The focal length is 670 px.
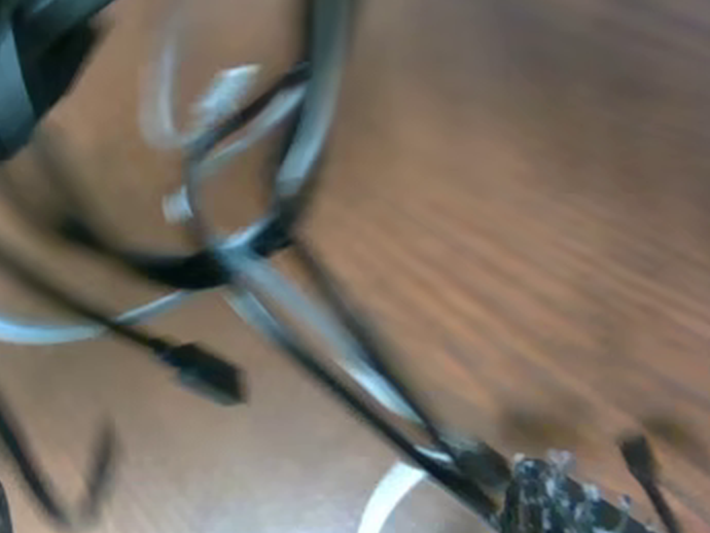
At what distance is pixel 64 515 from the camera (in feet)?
1.21

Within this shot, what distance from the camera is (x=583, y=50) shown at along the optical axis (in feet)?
1.22

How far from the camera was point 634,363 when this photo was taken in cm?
30.9

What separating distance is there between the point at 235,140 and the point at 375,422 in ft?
0.67

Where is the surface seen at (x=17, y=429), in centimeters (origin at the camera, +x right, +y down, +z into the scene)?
(-22.0, 10.6, 40.2)

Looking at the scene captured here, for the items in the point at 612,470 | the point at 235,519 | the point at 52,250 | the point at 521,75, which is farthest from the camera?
the point at 52,250

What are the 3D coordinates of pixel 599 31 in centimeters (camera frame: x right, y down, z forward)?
(12.3, -12.0, 37.4)

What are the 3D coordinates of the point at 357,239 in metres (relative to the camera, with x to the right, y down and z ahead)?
(0.000, -0.014, 0.374)

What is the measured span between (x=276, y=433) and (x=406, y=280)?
0.10 m

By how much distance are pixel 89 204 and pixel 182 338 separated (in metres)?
0.14

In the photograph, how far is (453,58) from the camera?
39.7 cm

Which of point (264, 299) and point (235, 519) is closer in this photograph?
point (235, 519)

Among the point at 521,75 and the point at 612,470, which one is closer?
the point at 612,470

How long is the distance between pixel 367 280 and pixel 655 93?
0.537ft

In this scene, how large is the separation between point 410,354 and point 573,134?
0.447 feet

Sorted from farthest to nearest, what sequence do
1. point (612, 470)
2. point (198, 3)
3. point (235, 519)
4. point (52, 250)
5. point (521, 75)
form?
1. point (198, 3)
2. point (52, 250)
3. point (521, 75)
4. point (235, 519)
5. point (612, 470)

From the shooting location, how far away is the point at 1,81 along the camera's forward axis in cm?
12.5

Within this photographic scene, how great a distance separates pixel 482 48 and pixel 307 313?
177mm

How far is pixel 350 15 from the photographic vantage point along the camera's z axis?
0.43 metres

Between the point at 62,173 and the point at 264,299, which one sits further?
the point at 62,173

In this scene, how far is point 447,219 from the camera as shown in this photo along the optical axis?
0.36m

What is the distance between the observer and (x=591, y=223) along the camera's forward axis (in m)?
0.34

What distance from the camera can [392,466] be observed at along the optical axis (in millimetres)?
323
